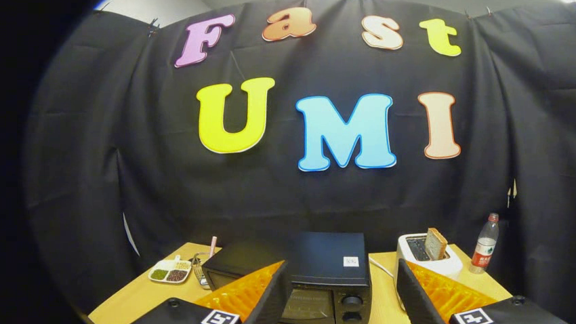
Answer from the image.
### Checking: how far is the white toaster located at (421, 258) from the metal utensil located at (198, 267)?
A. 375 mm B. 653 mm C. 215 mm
B.

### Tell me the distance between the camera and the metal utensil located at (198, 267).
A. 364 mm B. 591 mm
B.

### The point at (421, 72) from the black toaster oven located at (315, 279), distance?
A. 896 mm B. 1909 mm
A.

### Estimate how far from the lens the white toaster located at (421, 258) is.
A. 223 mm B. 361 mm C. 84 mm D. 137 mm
B.

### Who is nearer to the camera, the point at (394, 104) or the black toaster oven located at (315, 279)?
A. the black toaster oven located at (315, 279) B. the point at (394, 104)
A.

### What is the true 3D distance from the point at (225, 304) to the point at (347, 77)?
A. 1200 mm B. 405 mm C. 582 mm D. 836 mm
D.

